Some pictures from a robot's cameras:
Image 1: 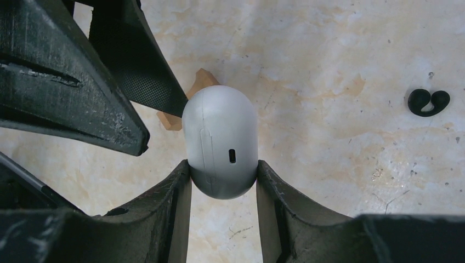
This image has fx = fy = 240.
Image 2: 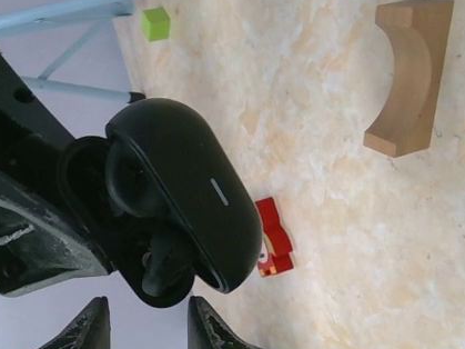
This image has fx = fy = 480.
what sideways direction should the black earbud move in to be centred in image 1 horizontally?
left

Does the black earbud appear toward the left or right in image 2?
left

